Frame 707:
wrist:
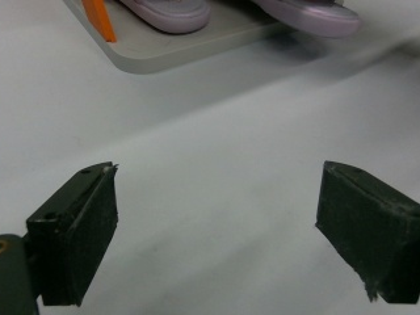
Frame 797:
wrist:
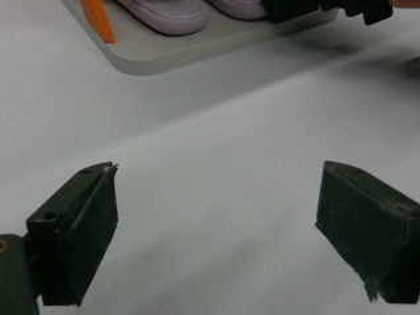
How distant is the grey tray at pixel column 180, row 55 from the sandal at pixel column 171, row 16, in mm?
Around 33 millimeters.
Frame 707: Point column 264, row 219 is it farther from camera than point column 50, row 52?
no
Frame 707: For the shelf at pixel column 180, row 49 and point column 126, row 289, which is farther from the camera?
Looks like the shelf at pixel column 180, row 49.
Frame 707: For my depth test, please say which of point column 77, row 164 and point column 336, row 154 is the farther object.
My answer is point column 336, row 154.
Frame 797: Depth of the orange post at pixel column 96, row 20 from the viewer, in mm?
Around 192 millimeters.
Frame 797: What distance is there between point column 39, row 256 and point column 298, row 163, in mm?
That's roughly 136 millimeters.
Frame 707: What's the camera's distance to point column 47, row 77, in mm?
I'd say 186 millimeters.
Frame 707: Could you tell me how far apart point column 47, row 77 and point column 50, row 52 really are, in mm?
Just about 30 millimeters.
